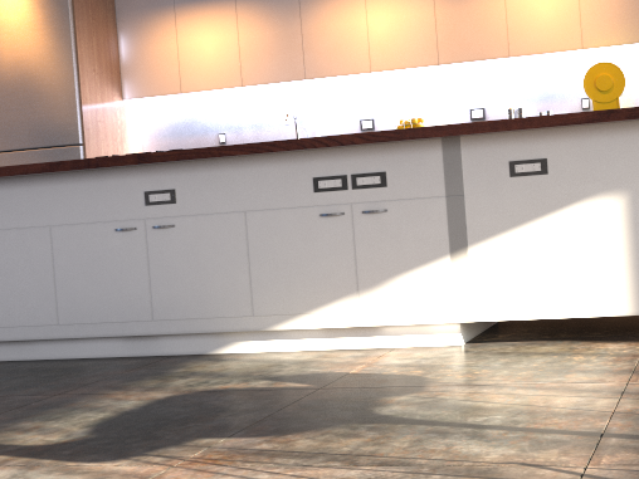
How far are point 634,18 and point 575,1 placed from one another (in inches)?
15.7

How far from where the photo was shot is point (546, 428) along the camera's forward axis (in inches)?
121

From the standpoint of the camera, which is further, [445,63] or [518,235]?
[445,63]

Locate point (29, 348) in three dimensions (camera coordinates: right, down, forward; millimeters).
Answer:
(-1434, 542, 5659)

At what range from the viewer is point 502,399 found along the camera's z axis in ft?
11.7

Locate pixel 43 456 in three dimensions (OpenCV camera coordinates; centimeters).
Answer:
(-80, 63, 330)

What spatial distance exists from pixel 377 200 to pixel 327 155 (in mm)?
310

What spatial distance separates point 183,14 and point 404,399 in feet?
16.7

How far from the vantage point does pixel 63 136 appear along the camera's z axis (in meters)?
7.85

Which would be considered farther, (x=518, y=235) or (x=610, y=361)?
(x=518, y=235)

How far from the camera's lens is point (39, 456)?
331 cm

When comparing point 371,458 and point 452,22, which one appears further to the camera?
point 452,22

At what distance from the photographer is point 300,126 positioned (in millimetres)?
8121

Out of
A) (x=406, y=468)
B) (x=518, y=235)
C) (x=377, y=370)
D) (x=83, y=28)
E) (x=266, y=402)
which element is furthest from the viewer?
(x=83, y=28)

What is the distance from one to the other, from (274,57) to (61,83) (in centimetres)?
149

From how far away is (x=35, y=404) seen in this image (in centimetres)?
427

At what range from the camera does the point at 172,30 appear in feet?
26.8

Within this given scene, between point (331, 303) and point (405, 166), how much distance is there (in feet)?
2.31

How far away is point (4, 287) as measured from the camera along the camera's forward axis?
5.62m

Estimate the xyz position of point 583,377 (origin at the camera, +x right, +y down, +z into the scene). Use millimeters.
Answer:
(912, 479, 3814)

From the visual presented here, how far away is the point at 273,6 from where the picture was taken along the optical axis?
7885 millimetres

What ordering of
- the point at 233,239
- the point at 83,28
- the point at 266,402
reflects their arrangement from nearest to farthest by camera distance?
the point at 266,402, the point at 233,239, the point at 83,28

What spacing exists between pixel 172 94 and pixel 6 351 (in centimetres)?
303
